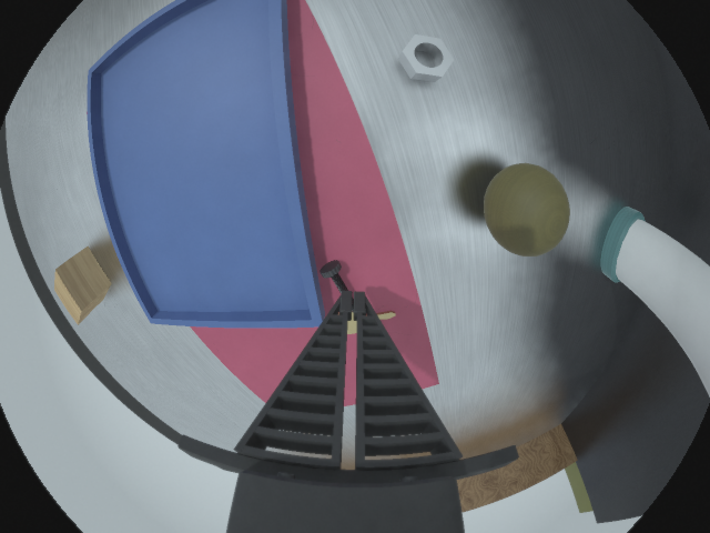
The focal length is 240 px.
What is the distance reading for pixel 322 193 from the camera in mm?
138

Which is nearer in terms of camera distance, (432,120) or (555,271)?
(432,120)

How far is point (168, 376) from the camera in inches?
9.84

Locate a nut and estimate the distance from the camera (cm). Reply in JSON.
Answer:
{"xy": [433, 50], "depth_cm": 8.9}

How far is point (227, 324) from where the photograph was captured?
16.8cm

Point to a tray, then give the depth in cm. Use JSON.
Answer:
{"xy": [205, 167], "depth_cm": 12.2}

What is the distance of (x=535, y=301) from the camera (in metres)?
0.18

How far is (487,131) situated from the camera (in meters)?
0.12

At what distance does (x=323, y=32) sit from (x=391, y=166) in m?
0.10

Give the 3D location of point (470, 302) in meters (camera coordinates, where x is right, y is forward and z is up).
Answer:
(0.097, 0.181, -0.030)

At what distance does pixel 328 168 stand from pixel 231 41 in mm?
110

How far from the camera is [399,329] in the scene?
19.1cm

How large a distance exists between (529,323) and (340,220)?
221 millimetres

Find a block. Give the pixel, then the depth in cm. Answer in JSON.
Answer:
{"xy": [93, 282], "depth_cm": 14.5}

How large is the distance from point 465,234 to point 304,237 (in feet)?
0.35

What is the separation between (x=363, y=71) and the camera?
0.10 meters

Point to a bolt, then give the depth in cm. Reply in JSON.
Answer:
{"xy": [333, 271], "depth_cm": 14.8}

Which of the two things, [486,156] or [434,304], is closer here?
[486,156]

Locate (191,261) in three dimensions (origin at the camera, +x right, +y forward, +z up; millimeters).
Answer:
(-128, 154, 4)

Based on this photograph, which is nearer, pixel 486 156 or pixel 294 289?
pixel 486 156

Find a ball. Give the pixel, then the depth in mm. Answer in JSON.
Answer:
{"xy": [526, 210], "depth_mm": 93}

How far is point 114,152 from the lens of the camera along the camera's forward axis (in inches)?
4.13
